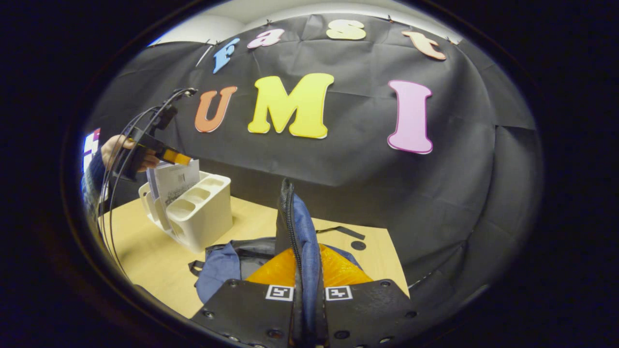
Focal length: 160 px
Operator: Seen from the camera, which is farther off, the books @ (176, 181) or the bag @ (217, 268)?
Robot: books
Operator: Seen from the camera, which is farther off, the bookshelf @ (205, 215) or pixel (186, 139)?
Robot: pixel (186, 139)
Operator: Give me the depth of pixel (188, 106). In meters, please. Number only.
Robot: 0.694
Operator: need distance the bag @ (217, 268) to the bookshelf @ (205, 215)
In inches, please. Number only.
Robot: 6.4
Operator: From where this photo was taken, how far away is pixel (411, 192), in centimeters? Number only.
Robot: 48.6
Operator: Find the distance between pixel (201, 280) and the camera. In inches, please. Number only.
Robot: 9.4
